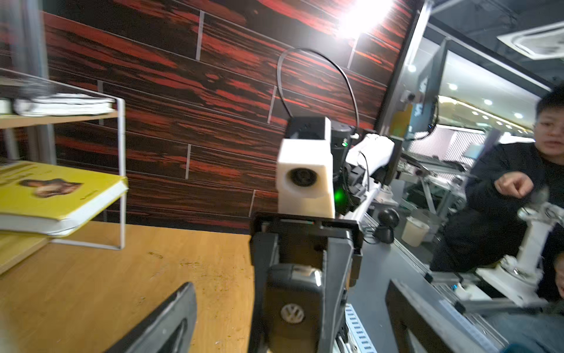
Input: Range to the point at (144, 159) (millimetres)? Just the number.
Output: 582
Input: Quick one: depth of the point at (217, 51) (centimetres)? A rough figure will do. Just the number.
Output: 54
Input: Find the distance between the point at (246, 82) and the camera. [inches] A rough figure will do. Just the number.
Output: 23
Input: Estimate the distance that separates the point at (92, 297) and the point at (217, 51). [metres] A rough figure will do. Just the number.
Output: 0.60
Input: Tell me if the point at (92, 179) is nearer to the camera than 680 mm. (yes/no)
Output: Yes
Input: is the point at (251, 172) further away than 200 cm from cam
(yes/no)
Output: No
